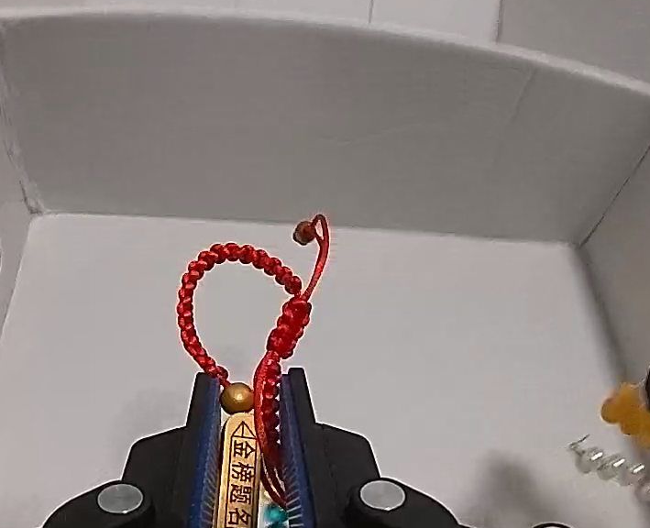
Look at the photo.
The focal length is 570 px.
Estimate the distance between the camera and point 460,374.
Options: 475 mm | 266 mm | 846 mm
=> 266 mm
Guess how far point 101,506 is from the lens.
Options: 69 mm | 32 mm | 15 mm
=> 69 mm
How far does the camera sit from point 101,522?
Options: 65 mm | 33 mm | 127 mm | 17 mm
=> 65 mm
Find the distance between point 101,506 and point 360,139.
Options: 468 mm | 215 mm | 99 mm
=> 215 mm
Depth estimate for point 242,56, please.
Options: 215 mm | 395 mm
=> 215 mm
Tell me the distance from the camera to point 360,139.
Options: 497 mm | 257 mm | 962 mm
=> 257 mm
what is distance of point 472,372 to the camera
Options: 499 mm | 268 mm | 144 mm | 77 mm
=> 268 mm
Tell me how far into the scene point 380,370 sits, measured from the camera.
Options: 468 mm | 259 mm | 845 mm
=> 259 mm
